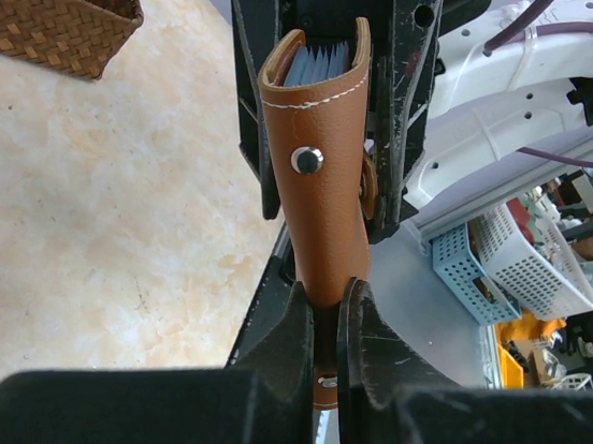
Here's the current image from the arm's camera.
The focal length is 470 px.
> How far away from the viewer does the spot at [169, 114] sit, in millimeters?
518 mm.
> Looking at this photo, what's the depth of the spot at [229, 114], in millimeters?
Roughly 609 mm.
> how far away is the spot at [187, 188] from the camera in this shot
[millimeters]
About 486 mm.
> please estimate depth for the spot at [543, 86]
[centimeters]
About 42.6 cm from the camera.
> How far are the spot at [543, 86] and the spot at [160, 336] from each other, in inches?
About 16.2 in.
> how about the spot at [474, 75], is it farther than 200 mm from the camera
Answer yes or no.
yes
